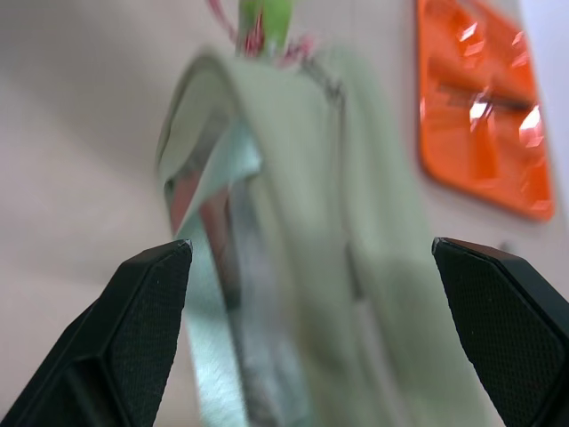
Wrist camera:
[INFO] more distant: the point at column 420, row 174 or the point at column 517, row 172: point at column 517, row 172
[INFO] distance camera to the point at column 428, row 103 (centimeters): 43.7
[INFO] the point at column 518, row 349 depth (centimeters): 6.8
